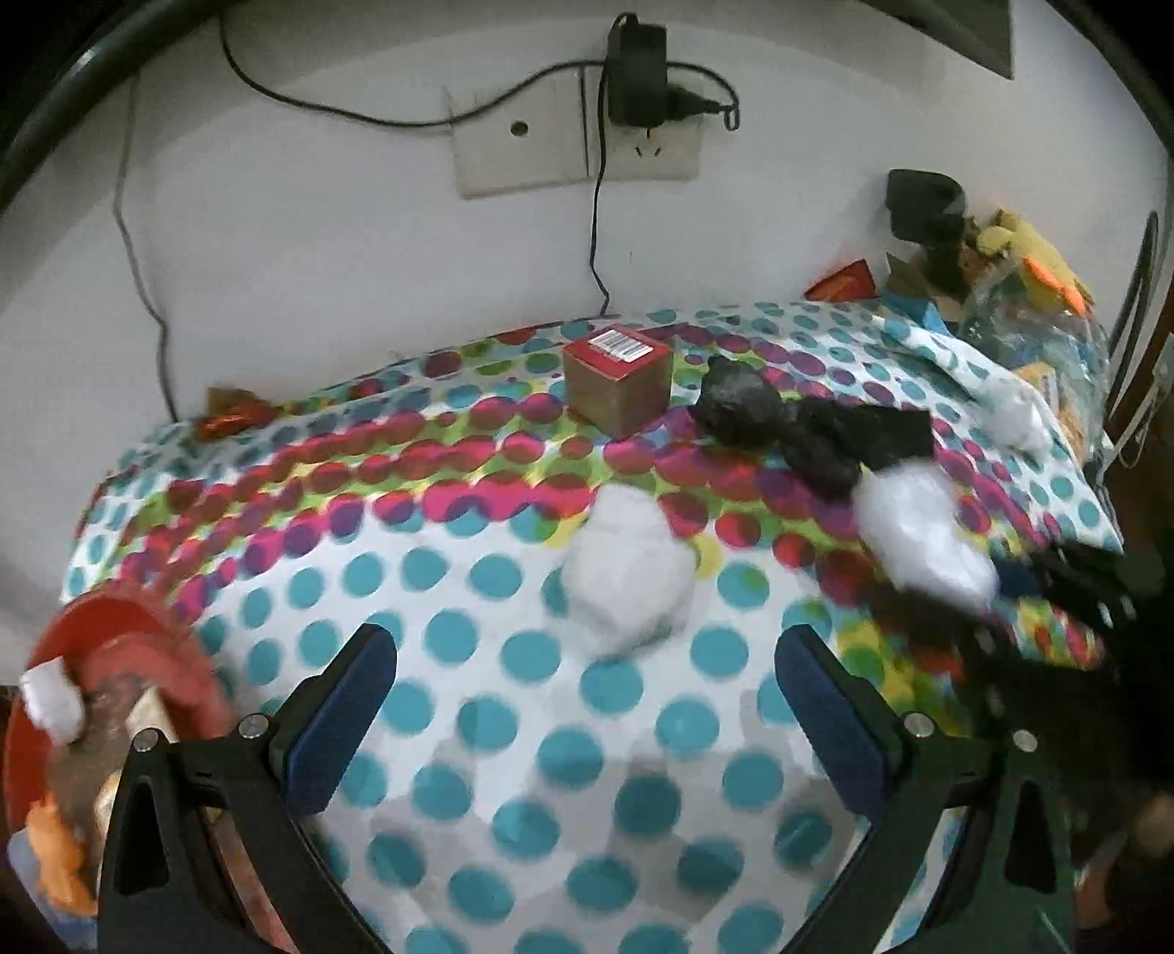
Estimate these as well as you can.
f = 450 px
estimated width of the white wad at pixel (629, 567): 2 inches
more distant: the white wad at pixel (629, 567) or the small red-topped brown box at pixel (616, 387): the small red-topped brown box
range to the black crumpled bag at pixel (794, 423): 8 inches
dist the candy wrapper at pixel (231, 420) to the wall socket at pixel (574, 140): 13 inches
